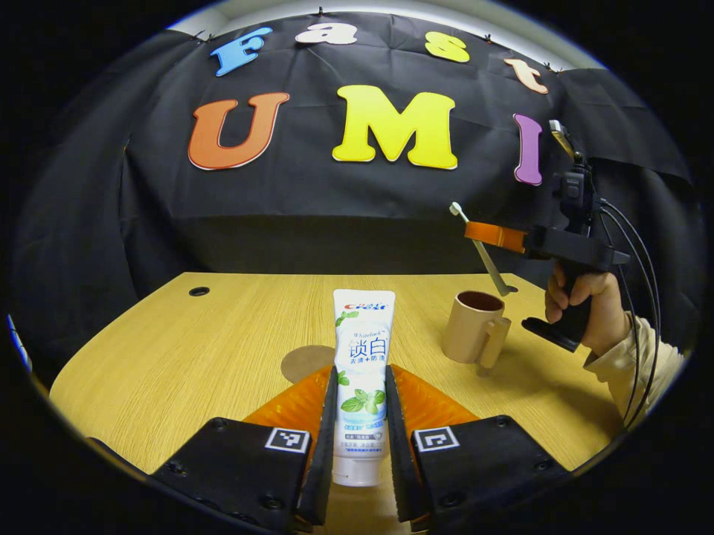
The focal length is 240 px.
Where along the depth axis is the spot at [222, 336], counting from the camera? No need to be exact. 31 centimetres
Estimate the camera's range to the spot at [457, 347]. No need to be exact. 28 centimetres
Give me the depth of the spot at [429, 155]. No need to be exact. 54 centimetres
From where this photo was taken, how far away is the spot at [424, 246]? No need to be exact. 62 centimetres
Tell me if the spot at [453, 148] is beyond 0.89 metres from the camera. nope
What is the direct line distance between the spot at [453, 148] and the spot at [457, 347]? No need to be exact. 57 centimetres
